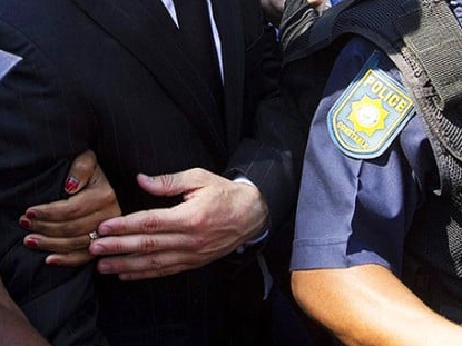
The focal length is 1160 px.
The gold and blue badge at column 370, row 112 appears at a camera distance of 1.38 metres.
Given the point at column 31, row 135 and the point at column 224, row 293, the farther one from the lens is the point at column 224, row 293.
The suit lapel at column 135, row 18 lies at roughly 1.42 metres from the camera.
From where the picture was taken, the point at column 389, row 168 is about 1.37 metres away.
Along the camera's viewing axis, the point at column 71, row 308 is 1.34 metres out.
The actual distance between the suit lapel at column 135, row 18 and the gold and blue badge at column 370, row 112 is close to 0.31 metres.
A straight line from the point at column 224, row 293 to the point at column 389, row 168 would be 0.33 metres long.
